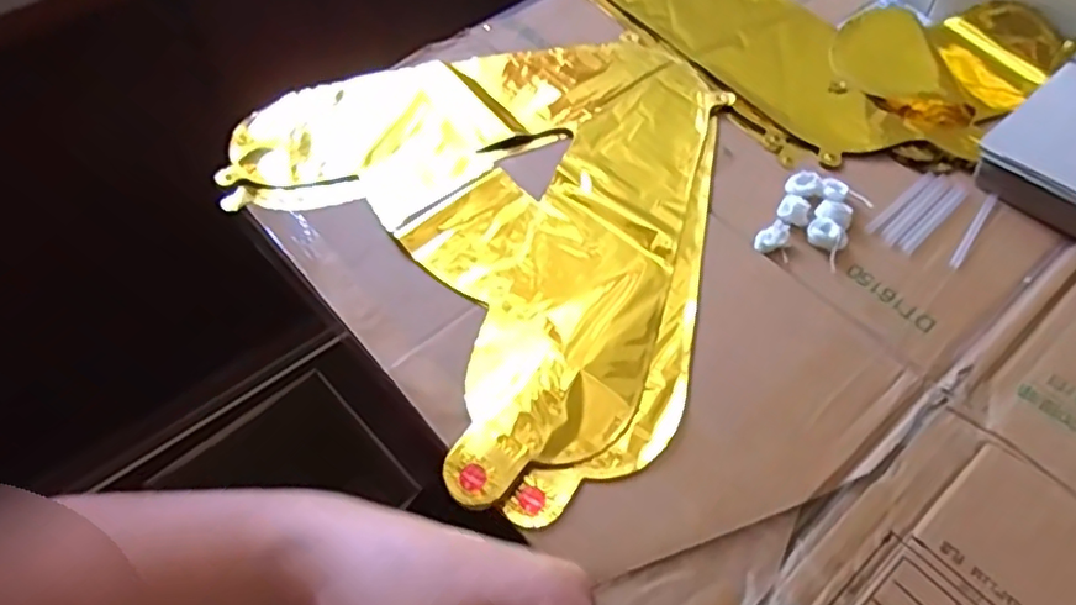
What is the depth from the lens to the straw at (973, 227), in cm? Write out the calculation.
Opposite edges: (994, 194), (952, 268)
Real size across the line of sight ~ 5.9 cm
Apparent size = sqrt((994 - 952)**2 + (268 - 194)**2) = 85 px
Focal length ~ 730 px
Distance = focal length * real size / apparent size = 730 * 5.9 / 85 = 50.7 cm
